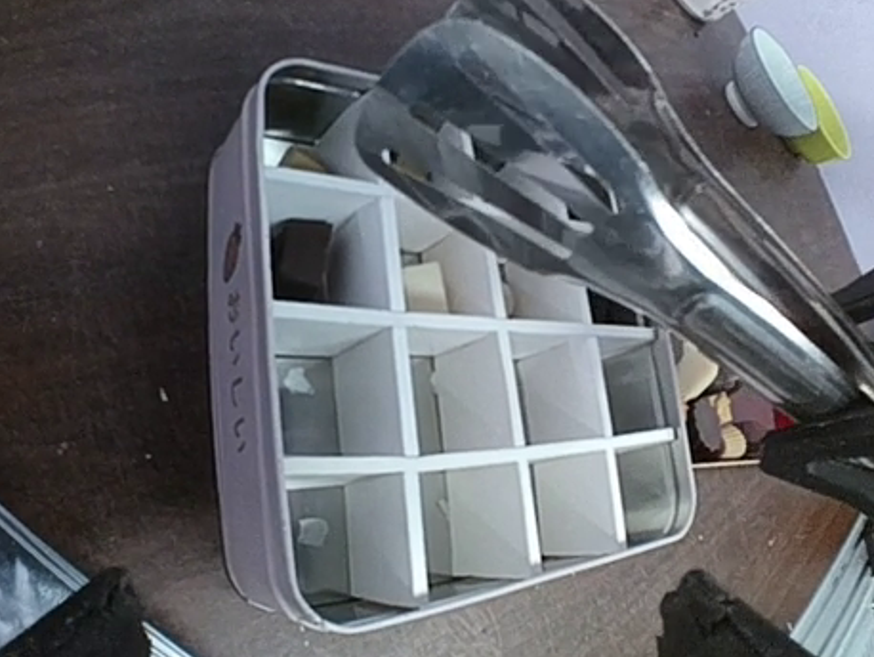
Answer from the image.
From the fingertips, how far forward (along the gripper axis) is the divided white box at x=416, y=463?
about 8.5 cm
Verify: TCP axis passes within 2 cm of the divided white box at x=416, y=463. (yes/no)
no
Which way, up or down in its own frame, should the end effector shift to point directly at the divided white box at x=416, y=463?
down
